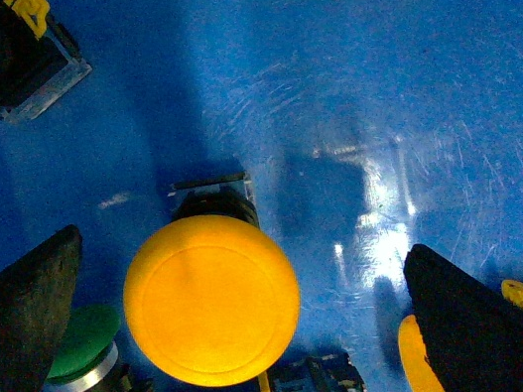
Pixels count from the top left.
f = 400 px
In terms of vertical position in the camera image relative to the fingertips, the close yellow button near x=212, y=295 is further down.
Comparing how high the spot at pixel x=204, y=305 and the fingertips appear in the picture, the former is lower.
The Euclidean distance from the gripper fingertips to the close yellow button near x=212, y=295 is 24 millimetres.
